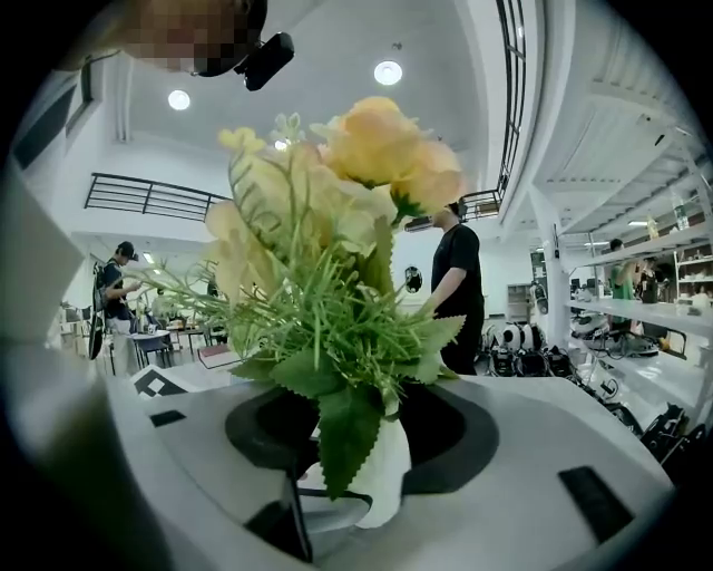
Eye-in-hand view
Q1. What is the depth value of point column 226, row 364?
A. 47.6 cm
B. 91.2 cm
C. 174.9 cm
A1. A

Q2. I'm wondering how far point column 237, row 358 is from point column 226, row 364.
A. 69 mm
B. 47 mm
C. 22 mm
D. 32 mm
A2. B

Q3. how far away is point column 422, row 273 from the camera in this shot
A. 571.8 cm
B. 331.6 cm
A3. B

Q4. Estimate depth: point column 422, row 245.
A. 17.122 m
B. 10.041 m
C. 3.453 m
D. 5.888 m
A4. C

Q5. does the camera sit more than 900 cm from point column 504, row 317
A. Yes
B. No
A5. B

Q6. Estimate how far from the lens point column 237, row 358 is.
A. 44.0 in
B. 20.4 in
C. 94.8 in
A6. B

